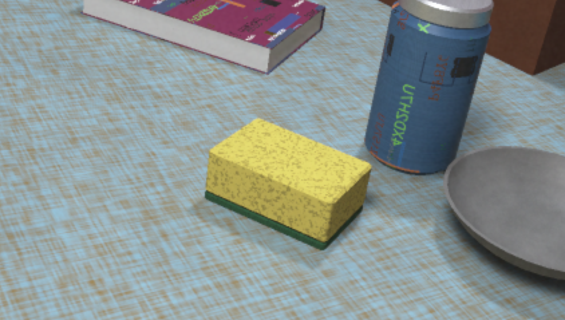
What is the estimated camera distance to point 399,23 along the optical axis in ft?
1.939

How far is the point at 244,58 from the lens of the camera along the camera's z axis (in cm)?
75.4

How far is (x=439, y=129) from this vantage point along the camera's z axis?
614 millimetres

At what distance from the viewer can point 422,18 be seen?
0.577 metres

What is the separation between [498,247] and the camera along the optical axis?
52.2 cm

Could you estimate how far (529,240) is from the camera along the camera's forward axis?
57.8 centimetres

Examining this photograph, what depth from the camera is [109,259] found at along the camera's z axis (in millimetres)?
514

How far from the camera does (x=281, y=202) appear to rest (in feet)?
1.788

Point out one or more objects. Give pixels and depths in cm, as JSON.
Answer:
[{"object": "jar", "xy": [427, 74], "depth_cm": 59.1}, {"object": "book", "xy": [205, 12], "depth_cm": 78.2}, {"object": "sponge", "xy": [287, 182], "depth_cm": 53.8}, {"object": "bowl", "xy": [550, 213], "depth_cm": 61.1}]
